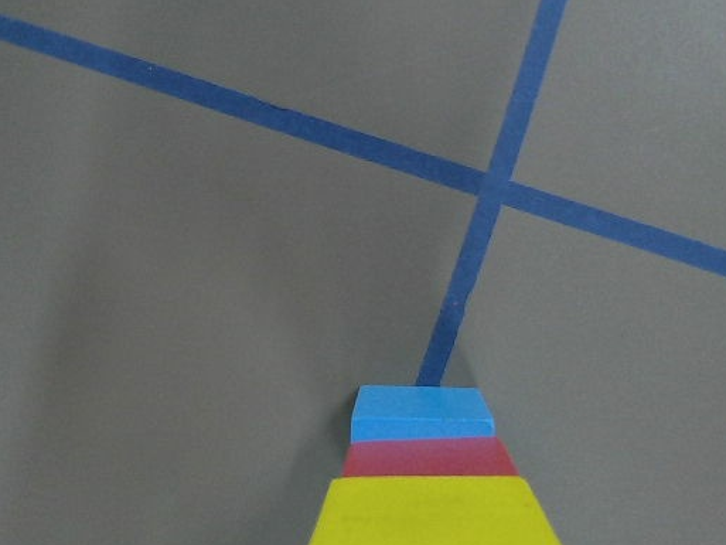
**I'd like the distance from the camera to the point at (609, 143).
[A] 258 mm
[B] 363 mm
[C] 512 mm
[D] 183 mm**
[A]

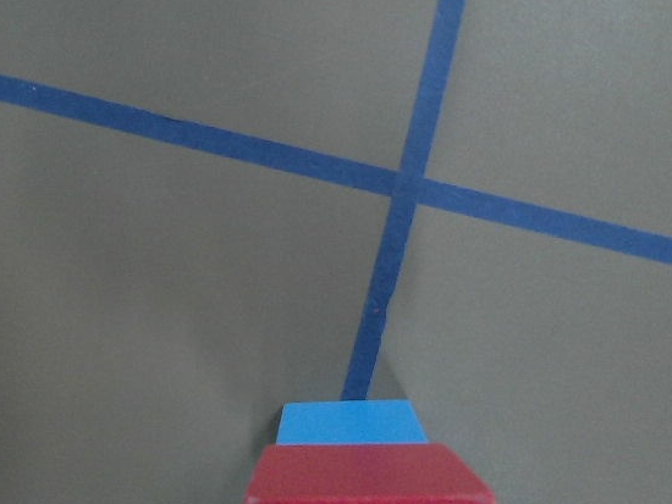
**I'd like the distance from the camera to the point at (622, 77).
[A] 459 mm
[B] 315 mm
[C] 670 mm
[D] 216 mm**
[D]

